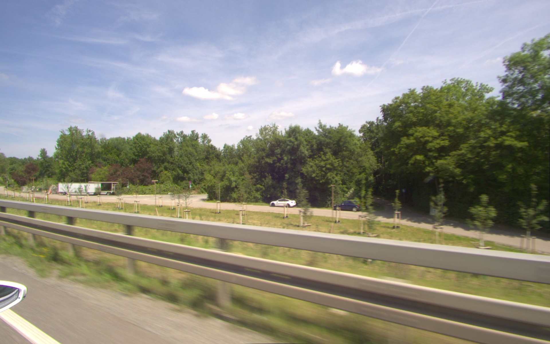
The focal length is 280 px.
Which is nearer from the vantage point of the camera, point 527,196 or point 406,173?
point 527,196

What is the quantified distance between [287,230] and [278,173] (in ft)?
89.5

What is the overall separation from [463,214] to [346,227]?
14998mm

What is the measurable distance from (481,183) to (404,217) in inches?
388

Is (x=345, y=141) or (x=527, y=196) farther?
(x=345, y=141)

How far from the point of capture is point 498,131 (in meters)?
30.4

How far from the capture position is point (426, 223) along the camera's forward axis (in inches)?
1356

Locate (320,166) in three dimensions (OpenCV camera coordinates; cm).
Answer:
(748, -166, 4628)

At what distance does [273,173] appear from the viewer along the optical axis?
185ft

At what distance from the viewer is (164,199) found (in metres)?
63.5

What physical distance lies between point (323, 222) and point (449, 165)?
52.4 feet

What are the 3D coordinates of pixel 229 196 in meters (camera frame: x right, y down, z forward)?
(-9.14, 3.68, 56.60)

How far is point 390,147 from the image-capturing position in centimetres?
4218

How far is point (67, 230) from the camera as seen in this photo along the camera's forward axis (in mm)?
4840

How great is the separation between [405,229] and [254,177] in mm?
32226

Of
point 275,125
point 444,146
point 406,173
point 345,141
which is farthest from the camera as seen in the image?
point 275,125

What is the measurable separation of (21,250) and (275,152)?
49227mm

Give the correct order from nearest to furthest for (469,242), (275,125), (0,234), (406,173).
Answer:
(0,234)
(469,242)
(406,173)
(275,125)

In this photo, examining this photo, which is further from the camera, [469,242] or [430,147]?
[430,147]

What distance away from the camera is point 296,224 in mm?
35449

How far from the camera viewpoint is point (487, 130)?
33098 millimetres

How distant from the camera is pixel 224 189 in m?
57.6

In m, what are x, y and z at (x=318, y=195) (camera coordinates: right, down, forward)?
(7.50, 3.08, 48.28)
